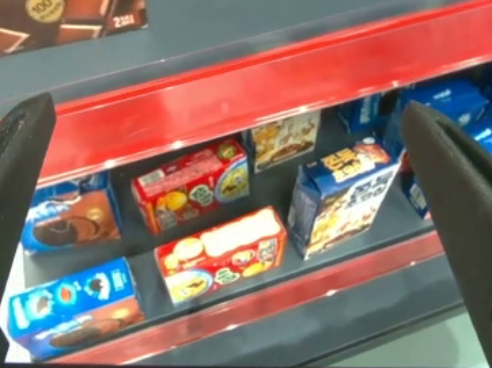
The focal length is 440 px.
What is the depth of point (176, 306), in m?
0.581
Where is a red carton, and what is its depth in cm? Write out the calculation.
Pixel: (201, 181)
Edges: (140, 208), (246, 161)
Size in the image = √((246 − 140)² + (208 − 161)²) = 116 px
Actual size ≈ 15.7 cm
Distance = focal length × actual size / size in the image = 440 × 15.7 / 116 = 59.6 cm
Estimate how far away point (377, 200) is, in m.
0.559
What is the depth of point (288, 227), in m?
0.610
